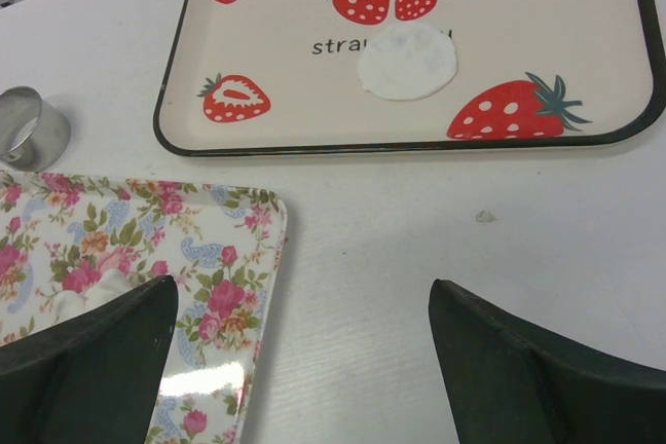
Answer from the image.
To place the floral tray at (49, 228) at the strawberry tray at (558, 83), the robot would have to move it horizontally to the right in the image.
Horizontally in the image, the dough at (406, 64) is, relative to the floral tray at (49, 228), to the right.
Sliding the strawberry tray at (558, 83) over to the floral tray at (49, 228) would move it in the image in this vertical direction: down.
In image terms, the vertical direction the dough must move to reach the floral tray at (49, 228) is down.
